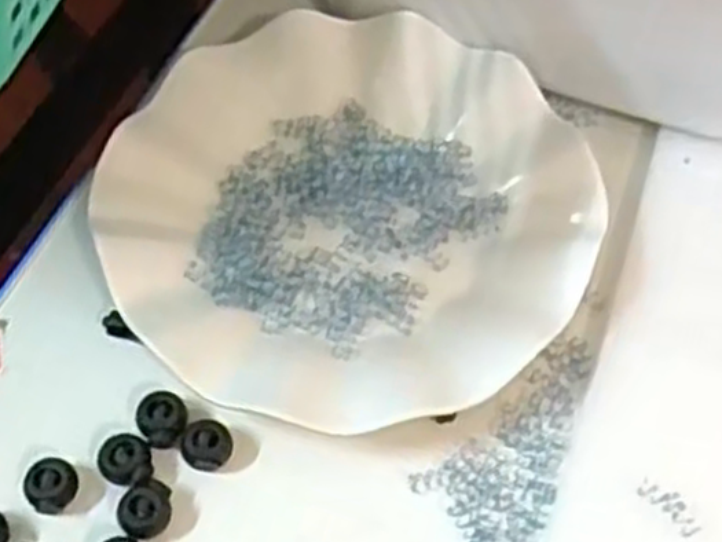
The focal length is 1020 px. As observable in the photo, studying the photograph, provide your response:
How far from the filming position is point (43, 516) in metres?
0.347

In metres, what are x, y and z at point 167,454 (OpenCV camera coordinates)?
(-0.069, 0.065, 0.360)

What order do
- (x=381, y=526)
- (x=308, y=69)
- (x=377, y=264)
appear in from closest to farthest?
1. (x=381, y=526)
2. (x=377, y=264)
3. (x=308, y=69)

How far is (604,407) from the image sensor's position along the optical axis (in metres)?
0.372

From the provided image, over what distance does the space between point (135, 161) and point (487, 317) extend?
150 millimetres

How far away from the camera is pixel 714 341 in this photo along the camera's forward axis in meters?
0.386

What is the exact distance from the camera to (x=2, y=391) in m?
0.371

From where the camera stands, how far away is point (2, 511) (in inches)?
13.55

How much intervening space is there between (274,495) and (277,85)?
0.174 m

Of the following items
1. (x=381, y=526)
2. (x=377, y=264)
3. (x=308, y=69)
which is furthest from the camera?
(x=308, y=69)

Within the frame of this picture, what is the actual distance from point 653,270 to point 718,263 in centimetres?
2.7

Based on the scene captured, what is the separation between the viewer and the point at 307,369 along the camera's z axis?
36.9cm

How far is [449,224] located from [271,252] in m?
0.070

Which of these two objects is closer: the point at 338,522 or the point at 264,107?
the point at 338,522

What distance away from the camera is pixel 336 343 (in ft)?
1.237

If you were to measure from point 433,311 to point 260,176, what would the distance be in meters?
0.092

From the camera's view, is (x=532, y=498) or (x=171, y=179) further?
(x=171, y=179)

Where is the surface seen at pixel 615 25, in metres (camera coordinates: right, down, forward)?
(0.099, -0.095, 0.404)

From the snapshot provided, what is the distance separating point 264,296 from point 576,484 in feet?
0.436

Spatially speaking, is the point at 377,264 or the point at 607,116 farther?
the point at 607,116

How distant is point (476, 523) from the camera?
1.159 feet

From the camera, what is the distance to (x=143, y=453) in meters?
0.353

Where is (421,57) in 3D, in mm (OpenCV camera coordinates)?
(25, -90, 435)
